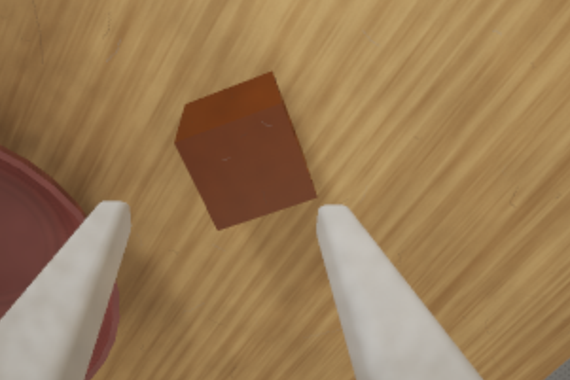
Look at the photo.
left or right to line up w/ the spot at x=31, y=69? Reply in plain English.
With respect to the fingers, the spot at x=31, y=69 is located on the left.

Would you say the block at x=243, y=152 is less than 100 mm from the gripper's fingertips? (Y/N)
Y

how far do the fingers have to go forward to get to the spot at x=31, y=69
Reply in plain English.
The fingertips would come level with the spot at x=31, y=69 after a forward move of 11 cm.

